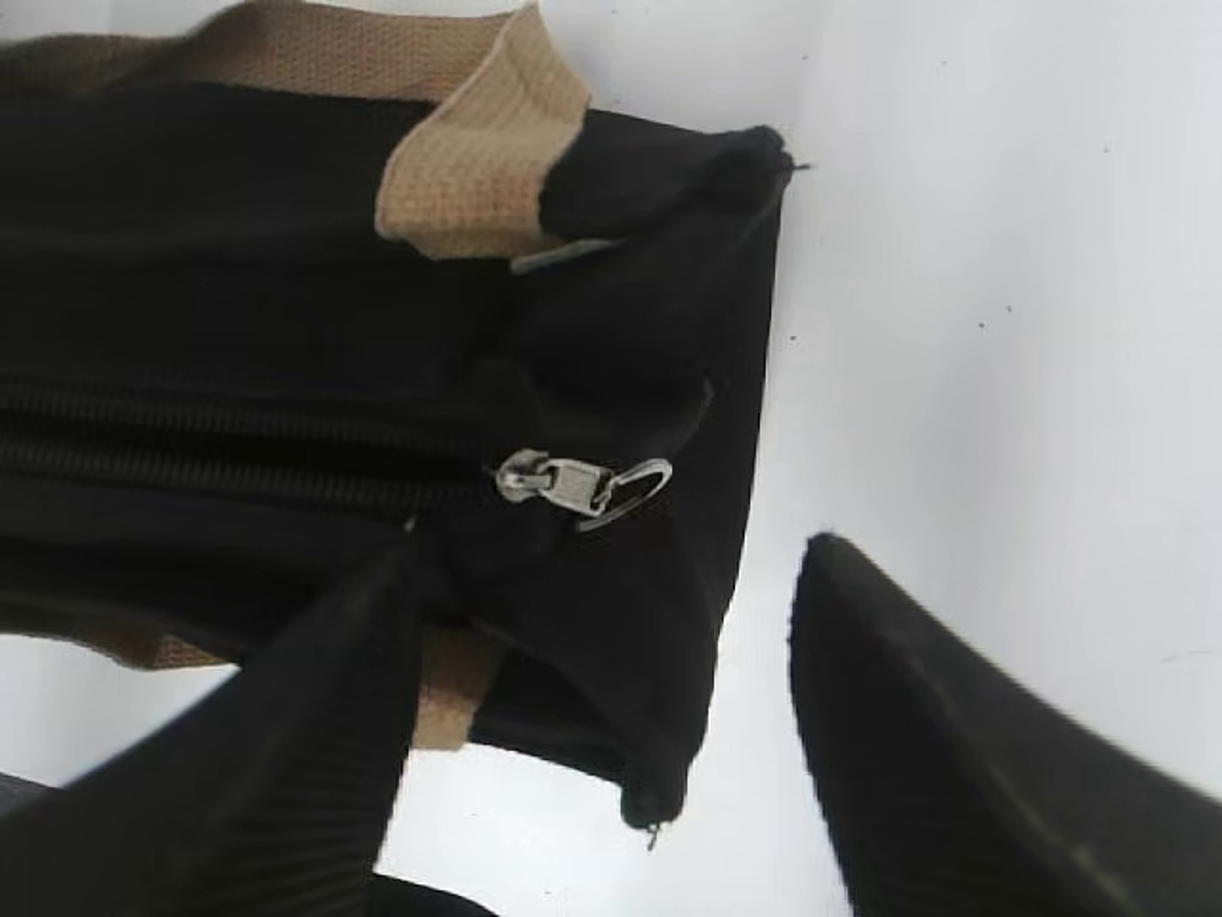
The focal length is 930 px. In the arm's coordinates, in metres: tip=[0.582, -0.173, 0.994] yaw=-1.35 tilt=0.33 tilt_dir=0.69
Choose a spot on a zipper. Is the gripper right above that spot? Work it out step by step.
Zipper: at (583, 482)
Spot straight below the gripper: (647, 515)
Error right in the image ≈ -0.009 m
Error up in the image ≈ 0.010 m
Image right, in the arm's axes = (cos(yaw), sin(yaw)) = (cos(-1.35), sin(-1.35)) = (0.219, -0.976)
Image up, in the arm's axes = (-sin(yaw), cos(yaw)) = (0.976, 0.219)
Move = error right × image right + error up × image up = -0.009 × (0.219, -0.976) + 0.010 × (0.976, 0.219) = (0.008, 0.011) m
Goal = tip + move = (0.582, -0.173) + (0.008, 0.011) = (0.590, -0.162) m
Length of the move = √(0.008² + 0.011²) = 0.014 m
Lined up (within 0.02 m)? 0.014 < 0.02, so yes
